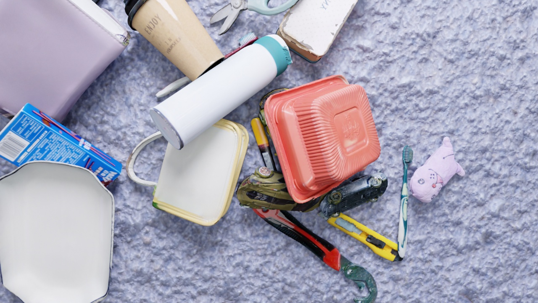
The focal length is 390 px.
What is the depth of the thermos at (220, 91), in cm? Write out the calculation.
Edge pixels: (160, 132), (288, 47)
Physical size parallel to the image plane ≈ 22.2 cm
Size in pixels = √((288 - 160)² + (132 - 47)²) = 154 px
Distance = focal length × physical size / size in pixels = 390 × 22.2 / 154 = 56.2 cm
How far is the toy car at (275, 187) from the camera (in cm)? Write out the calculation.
Edge pixels: (243, 180), (314, 209)
Physical size parallel to the image plane ≈ 12.1 cm
Size in pixels = √((314 - 243)² + (209 - 180)²) = 77 px
Distance = focal length × physical size / size in pixels = 390 × 12.1 / 77 = 61.3 cm
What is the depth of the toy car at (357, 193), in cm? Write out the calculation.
Edge pixels: (319, 207), (387, 182)
Physical size parallel to the image plane ≈ 11.9 cm
Size in pixels = √((387 - 319)² + (207 - 182)²) = 72 px
Distance = focal length × physical size / size in pixels = 390 × 11.9 / 72 = 64.5 cm
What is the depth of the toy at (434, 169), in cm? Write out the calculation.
Edge pixels: (452, 147), (411, 194)
Physical size parallel to the image plane ≈ 10.4 cm
Size in pixels = √((452 - 411)² + (194 - 147)²) = 62 px
Distance = focal length × physical size / size in pixels = 390 × 10.4 / 62 = 65.4 cm
